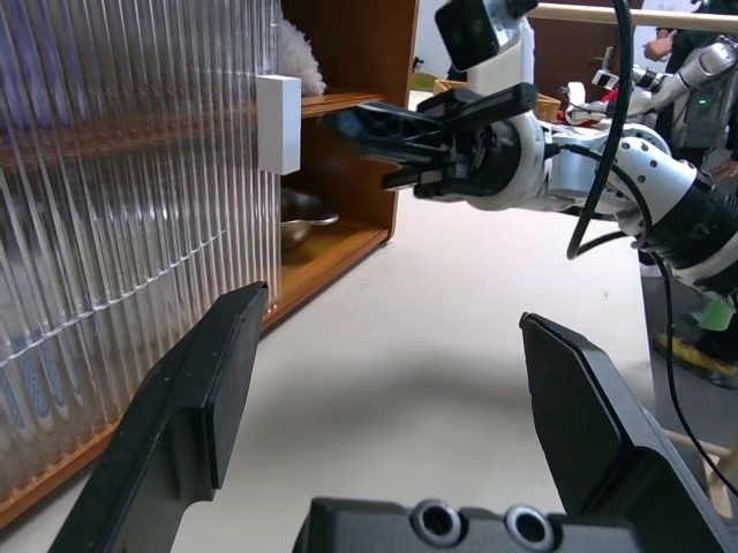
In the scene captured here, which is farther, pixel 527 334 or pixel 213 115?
pixel 213 115

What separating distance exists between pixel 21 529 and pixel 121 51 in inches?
8.48

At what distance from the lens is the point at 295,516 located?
22.0 centimetres

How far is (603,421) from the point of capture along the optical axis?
74 mm

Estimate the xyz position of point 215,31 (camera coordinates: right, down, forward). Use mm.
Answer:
(-73, -117, 212)

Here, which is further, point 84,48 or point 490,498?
point 490,498

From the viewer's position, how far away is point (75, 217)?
18.0cm

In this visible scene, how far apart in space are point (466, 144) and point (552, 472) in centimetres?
20.0

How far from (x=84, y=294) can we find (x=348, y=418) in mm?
160

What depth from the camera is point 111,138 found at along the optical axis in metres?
0.18

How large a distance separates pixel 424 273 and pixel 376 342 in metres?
0.13

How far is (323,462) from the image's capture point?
250 mm

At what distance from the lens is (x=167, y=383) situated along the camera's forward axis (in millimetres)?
70

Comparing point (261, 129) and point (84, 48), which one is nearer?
point (84, 48)

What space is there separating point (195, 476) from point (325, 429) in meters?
0.20

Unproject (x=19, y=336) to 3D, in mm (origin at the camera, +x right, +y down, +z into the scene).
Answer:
(-137, 23, 175)

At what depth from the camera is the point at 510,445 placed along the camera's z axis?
0.877 ft

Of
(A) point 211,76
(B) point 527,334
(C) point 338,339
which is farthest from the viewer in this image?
(C) point 338,339

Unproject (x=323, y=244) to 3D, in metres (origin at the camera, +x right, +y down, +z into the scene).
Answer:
(-0.044, -0.032, 0.442)

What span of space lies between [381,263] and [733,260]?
28.4cm

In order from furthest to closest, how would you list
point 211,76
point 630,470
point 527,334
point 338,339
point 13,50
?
point 338,339
point 211,76
point 13,50
point 527,334
point 630,470

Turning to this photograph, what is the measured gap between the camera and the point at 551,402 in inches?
3.64

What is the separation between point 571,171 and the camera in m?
0.28
